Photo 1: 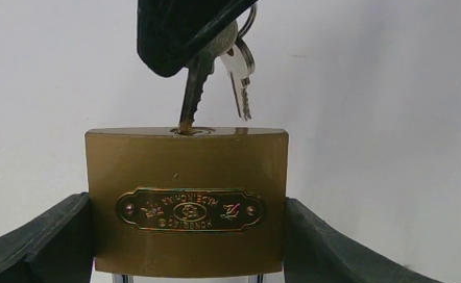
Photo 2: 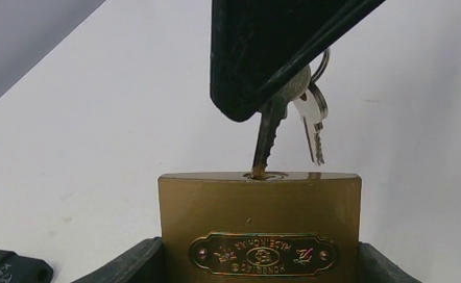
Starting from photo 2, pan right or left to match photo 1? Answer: Right.
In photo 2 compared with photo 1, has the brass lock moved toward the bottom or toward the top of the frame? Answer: Toward the bottom.
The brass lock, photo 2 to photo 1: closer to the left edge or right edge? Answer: Left edge.
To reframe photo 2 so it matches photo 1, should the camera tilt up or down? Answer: Down.
